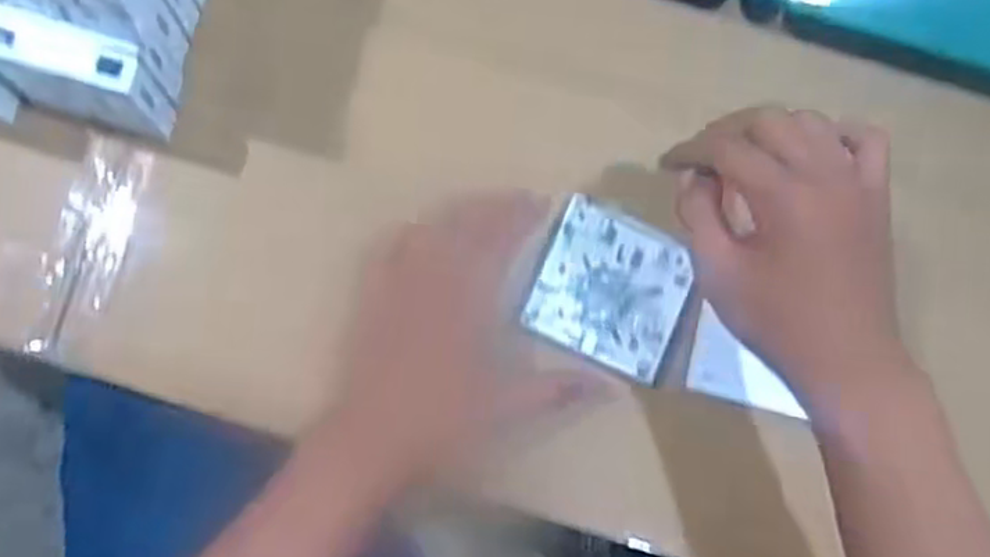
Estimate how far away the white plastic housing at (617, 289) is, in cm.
54.2
